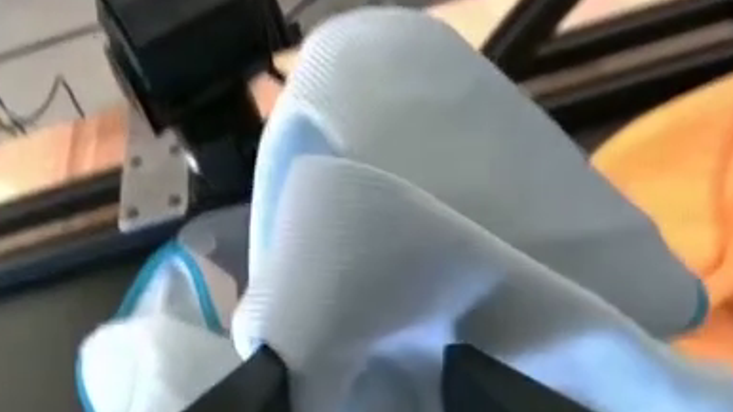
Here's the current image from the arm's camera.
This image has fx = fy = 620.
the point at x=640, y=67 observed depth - 41.5 centimeters.
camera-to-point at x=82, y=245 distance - 39.8 centimeters.
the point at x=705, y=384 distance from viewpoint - 12.1 centimeters.
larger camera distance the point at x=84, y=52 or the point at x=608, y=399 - The point at x=84, y=52.
